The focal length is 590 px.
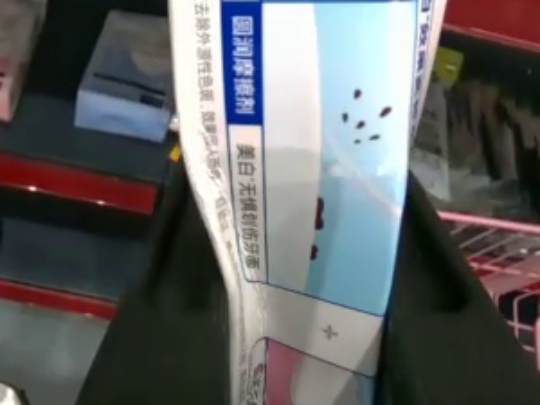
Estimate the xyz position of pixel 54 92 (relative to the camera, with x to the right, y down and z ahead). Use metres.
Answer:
(-0.271, -0.139, 0.723)

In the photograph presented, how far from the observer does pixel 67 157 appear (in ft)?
2.267

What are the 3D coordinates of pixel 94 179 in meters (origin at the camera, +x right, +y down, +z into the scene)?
(-0.211, -0.029, 0.703)

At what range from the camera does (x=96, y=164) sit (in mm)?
693

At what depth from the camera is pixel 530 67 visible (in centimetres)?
81.2

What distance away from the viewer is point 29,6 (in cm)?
74.6

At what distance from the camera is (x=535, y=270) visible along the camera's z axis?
0.635m

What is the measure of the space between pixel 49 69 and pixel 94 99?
0.107m

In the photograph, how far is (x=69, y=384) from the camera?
3.536 feet

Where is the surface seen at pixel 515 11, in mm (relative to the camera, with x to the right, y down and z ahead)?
(166, -129, 396)

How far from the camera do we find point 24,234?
1063mm

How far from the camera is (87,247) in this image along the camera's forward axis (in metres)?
1.072

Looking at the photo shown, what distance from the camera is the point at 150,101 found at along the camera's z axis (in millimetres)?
696
